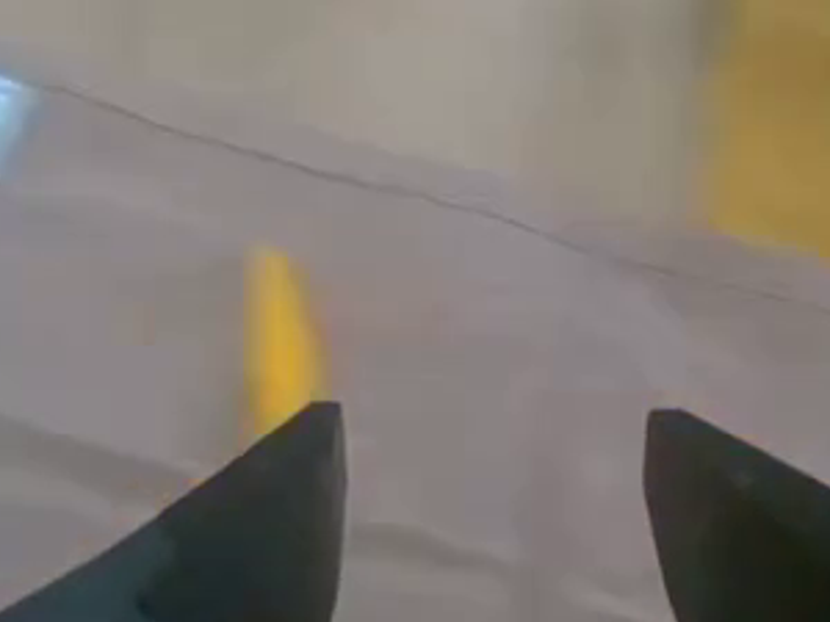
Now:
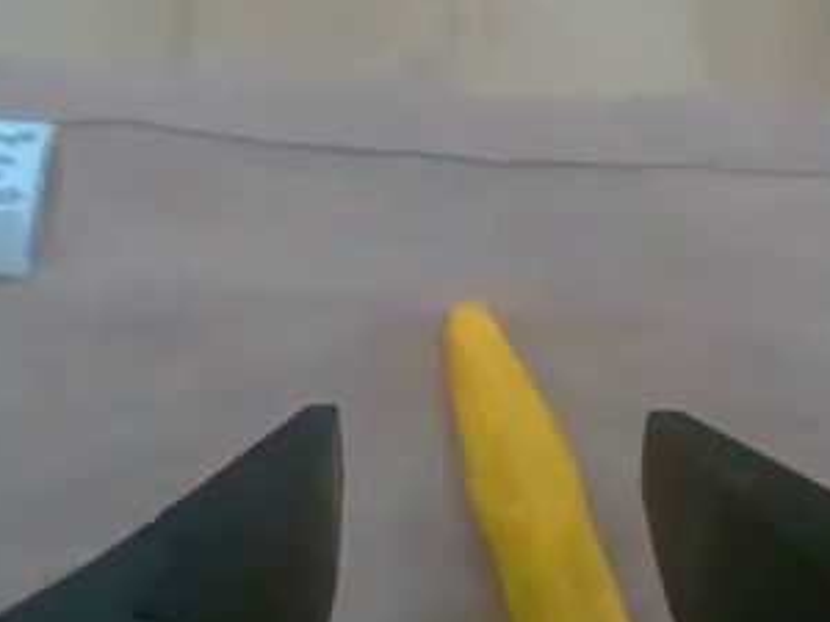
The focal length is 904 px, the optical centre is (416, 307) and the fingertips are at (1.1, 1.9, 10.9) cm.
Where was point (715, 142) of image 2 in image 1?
[450, 187]
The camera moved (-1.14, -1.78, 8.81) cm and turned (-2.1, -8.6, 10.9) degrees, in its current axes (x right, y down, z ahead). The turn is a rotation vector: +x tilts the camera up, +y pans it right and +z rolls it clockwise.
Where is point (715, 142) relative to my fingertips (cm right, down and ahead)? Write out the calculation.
In image 1: (450, 187)
Lens distortion: small
Without the rotation = (450, 187) rotated by (2.1, 8.6, -10.9) degrees = (560, 134)
Shift in x = 560 - 715 = -155 px
Pixels from centre = 560 - 416 = 144 px
Depth = (focal length × move right - pixels from centre × move ahead) / shift = (904 × (-1.14) - 144 × 8.81) / (-155) = (-1030.56 - 1268.64) / (-155) = -2299.2 / (-155) = 14.8 cm
Right of the camera = (x - centre x) × depth / focal length = (715 - 416) × 14.8 / 904 = 4.9 cm
Down from the camera = (y - centre y) × depth / focal length = (142 - 307) × 14.8 / 904 = -2.7 cm
Offset = (right, down, depth) - fingertips = (4.9, -2.7, 14.8) - (1.1, 1.9, 10.9) = (3.8, -4.6, 3.9) cm
Would closing now pinch that exact spot? no
